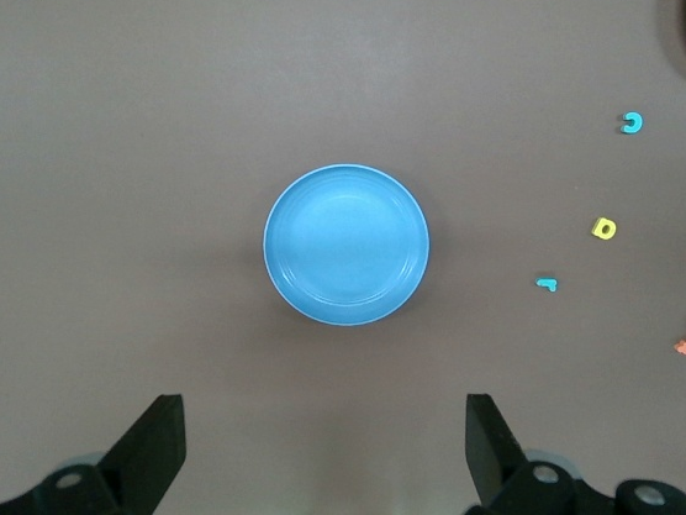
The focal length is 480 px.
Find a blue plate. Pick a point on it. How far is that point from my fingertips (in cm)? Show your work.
Where the fingertips would meet: at (326, 404), depth ~ 16.4 cm
Blue plate: at (346, 246), depth ~ 59.0 cm
Ahead = object depth - fingertip depth = 59.0 - 16.4 = 42.6 cm
Right of the fingertips ~ -0.3 cm
Down from the fingertips ~ -3.5 cm
Distance = sqrt(ahead**2 + right**2 + down**2) = sqrt(42.6**2 + (-0.3)**2 + (-3.5)**2) = 42.7 cm
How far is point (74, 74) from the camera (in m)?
0.549
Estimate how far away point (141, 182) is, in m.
0.573
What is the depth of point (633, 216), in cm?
59.9
